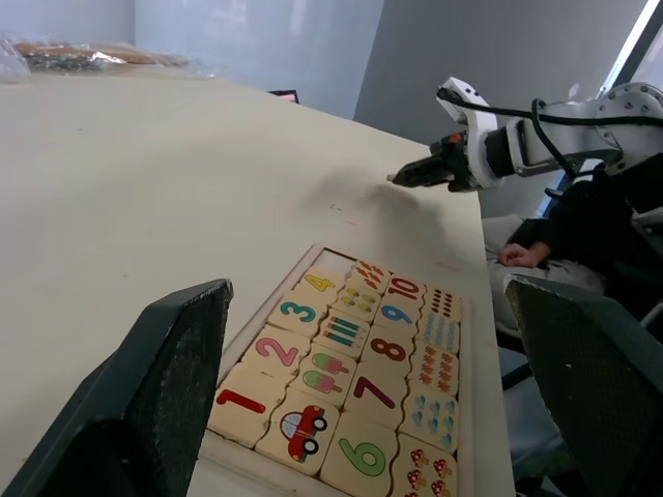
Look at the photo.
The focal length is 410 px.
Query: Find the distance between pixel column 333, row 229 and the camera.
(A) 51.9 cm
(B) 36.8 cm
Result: B
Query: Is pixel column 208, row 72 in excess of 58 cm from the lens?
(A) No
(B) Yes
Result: B
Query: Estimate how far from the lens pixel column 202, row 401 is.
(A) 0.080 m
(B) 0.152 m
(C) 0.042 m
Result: A
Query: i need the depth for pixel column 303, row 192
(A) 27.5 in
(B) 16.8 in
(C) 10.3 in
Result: B
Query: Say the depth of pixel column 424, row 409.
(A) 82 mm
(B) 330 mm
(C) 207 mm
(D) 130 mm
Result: C
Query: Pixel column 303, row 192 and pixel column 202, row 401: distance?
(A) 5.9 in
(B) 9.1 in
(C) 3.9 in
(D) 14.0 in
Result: D
